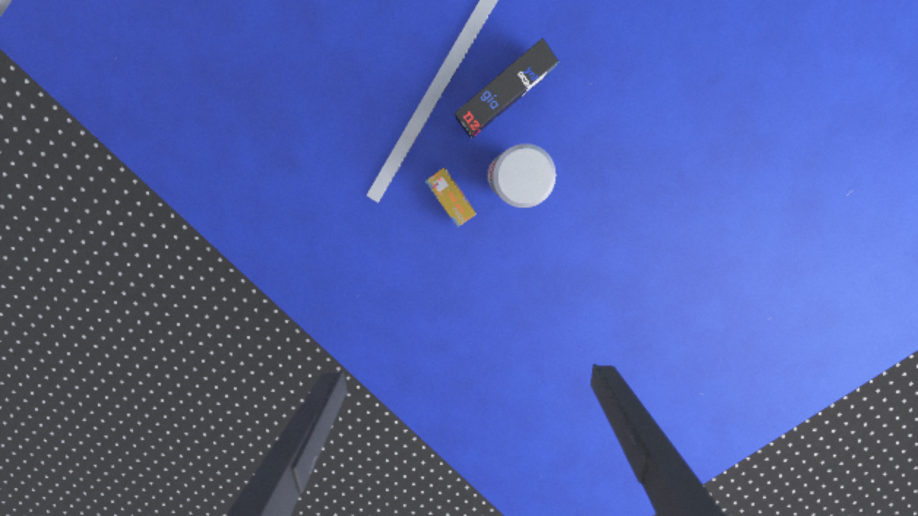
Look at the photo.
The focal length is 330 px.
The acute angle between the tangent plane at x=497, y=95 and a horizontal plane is 0°.
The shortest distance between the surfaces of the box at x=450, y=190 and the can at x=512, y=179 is 3.2 centimeters.
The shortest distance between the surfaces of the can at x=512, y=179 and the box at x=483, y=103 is 3.5 centimeters.
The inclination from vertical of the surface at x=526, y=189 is 90°.
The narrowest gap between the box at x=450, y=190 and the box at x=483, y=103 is 4.6 centimeters.
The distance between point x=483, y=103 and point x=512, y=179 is 11.9 centimeters.
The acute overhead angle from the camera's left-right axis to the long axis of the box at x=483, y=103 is 39°.
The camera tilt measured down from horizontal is 75°.
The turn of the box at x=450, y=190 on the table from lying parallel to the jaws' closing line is 57°.
